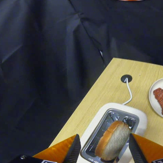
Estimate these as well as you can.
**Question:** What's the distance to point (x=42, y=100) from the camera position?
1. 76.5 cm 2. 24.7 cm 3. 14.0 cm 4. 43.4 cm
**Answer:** 1

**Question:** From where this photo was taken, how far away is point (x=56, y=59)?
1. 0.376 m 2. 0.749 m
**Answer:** 2

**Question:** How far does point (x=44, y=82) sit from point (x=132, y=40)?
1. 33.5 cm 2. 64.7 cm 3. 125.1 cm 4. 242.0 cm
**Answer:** 2

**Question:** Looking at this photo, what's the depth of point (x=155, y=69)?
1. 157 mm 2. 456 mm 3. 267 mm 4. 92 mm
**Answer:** 2

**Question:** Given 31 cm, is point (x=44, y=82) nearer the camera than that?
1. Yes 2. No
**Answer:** 2

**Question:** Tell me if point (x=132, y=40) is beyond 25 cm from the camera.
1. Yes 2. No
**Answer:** 1

